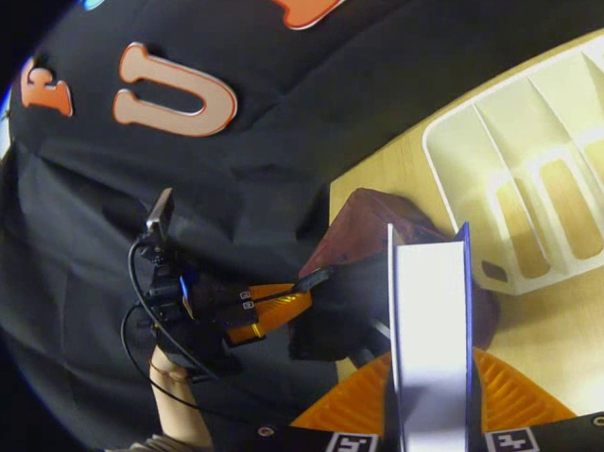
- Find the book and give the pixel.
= 431,353
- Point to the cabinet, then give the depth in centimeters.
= Not found.
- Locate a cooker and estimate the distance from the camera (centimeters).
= Not in this picture.
